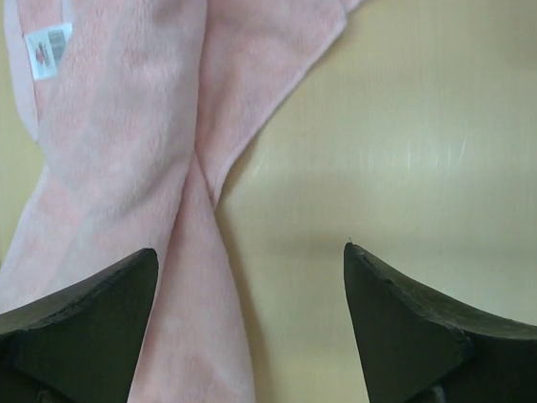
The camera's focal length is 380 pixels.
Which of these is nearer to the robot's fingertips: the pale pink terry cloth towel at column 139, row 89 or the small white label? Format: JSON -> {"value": "pale pink terry cloth towel"}
